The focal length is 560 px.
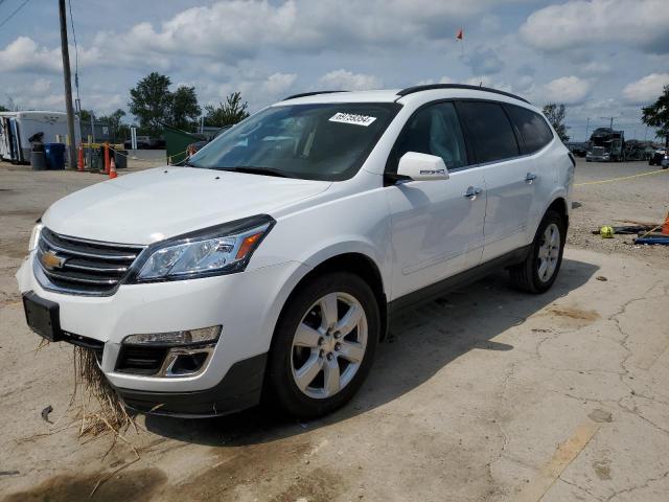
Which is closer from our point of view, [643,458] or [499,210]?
[643,458]

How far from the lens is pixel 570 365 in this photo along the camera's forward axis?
3795 mm

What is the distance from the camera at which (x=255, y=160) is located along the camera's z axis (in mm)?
3641

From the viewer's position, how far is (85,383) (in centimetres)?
319

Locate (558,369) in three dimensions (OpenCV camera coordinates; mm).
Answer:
(1496, 791, 3725)

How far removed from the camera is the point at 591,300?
5262 mm

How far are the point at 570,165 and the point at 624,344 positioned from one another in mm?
2052

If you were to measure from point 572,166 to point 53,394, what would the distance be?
16.1 feet

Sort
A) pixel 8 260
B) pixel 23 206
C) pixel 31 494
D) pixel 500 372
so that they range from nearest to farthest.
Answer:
1. pixel 31 494
2. pixel 500 372
3. pixel 8 260
4. pixel 23 206

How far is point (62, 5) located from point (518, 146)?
19562 mm

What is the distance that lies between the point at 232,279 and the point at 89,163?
21.0 m

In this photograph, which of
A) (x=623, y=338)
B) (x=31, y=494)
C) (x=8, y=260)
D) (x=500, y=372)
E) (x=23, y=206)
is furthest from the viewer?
(x=23, y=206)

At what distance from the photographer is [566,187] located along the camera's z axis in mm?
5402

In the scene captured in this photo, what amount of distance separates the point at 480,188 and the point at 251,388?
2.30 m

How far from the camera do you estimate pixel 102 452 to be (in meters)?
2.77

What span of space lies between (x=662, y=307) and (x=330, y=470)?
3911mm

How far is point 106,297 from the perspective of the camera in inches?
97.9

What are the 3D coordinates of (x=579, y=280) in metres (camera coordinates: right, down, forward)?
(2.61, 0.32, 5.94)

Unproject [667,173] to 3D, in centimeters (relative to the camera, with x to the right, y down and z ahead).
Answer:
(1505, -352, 2523)

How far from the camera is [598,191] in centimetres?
1437

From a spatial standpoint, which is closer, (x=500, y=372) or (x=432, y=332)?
(x=500, y=372)

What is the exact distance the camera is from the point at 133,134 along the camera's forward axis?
1300 inches
